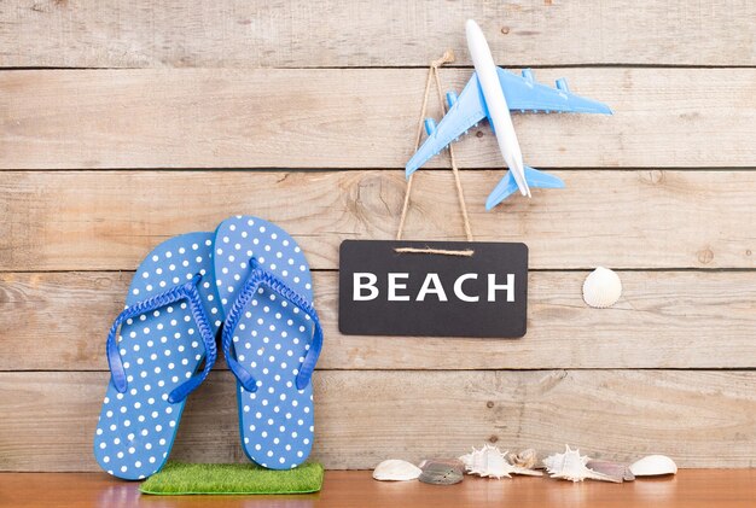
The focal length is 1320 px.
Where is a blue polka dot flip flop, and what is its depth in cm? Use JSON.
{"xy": [268, 337], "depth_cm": 127.7}
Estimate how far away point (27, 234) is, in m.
1.308
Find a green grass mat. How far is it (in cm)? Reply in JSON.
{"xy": [231, 479], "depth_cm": 122.3}
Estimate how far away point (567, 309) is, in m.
1.317
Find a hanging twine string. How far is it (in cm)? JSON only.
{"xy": [453, 159], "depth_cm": 131.3}
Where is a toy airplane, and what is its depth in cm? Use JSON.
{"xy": [496, 109], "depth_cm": 127.9}
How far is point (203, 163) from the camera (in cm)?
131.1
